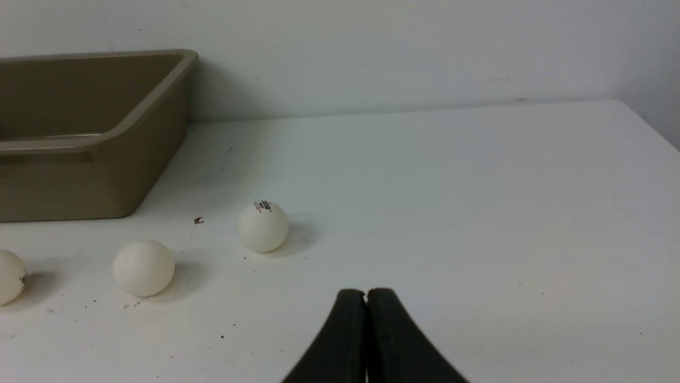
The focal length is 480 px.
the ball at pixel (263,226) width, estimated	1.5 inches
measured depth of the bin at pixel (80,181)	15.4 inches
